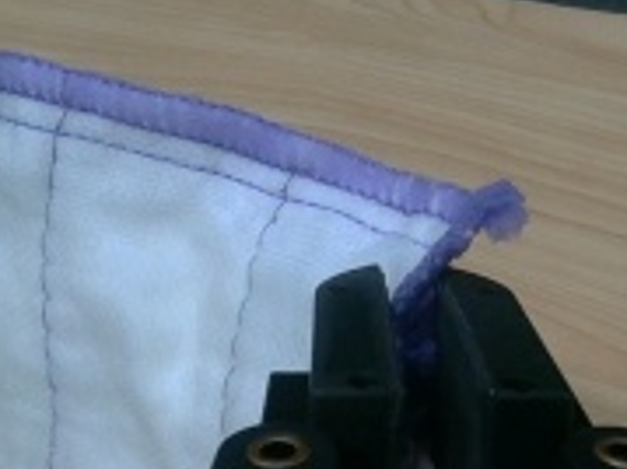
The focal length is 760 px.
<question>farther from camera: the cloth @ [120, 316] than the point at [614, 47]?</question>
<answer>No</answer>
